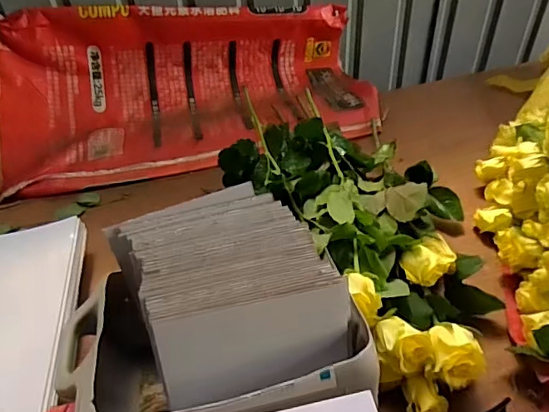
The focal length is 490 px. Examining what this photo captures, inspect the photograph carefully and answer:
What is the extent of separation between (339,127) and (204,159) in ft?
0.779

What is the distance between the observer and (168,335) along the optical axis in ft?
1.252

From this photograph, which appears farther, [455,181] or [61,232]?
[455,181]

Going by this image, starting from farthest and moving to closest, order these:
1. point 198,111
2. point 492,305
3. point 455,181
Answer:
1. point 198,111
2. point 455,181
3. point 492,305

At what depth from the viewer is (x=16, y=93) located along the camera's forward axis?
848mm

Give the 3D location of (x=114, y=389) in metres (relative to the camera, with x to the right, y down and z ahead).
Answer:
(-0.164, 0.187, 0.499)

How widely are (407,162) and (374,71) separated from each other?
411 millimetres

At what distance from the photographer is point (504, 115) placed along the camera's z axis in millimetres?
841

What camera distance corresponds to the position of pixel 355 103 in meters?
0.905

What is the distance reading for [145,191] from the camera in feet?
2.543

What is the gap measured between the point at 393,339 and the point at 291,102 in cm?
56.0

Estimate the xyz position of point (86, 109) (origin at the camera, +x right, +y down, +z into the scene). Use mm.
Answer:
(-356, -182, 902)

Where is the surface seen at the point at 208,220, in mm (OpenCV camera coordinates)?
(-67, 14, 489)

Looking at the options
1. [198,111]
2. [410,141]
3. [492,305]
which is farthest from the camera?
[198,111]

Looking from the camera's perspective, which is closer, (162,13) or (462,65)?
(162,13)

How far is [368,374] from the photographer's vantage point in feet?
1.333

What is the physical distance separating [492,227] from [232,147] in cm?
35.5

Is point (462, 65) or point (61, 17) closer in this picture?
point (61, 17)

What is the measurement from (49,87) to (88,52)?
9.9cm

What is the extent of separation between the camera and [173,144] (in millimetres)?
845

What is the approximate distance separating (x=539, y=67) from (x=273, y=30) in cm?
50.1

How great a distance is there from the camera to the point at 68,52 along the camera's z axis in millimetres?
881

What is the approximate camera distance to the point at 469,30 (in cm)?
115.1
